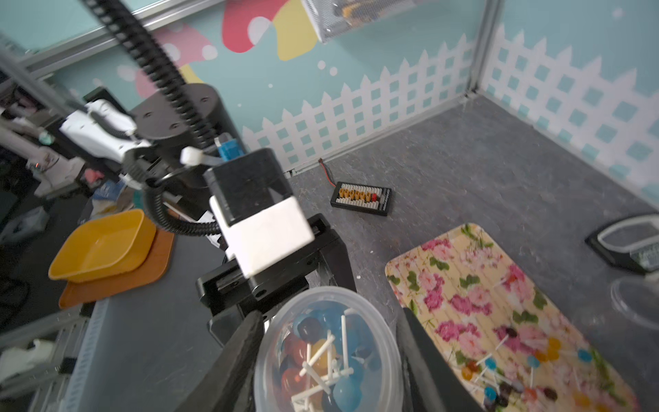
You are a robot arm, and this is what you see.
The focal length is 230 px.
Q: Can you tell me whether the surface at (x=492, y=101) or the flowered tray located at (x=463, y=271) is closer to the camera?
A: the flowered tray located at (x=463, y=271)
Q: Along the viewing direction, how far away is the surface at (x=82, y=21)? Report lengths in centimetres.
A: 42.1cm
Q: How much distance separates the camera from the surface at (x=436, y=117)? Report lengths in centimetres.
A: 69.9cm
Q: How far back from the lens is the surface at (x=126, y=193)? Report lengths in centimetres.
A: 75.8cm
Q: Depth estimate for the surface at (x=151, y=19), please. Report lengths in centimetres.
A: 43.2cm
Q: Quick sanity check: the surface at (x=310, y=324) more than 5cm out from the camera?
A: yep
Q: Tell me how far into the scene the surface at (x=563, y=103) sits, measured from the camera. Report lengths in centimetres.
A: 55.0cm
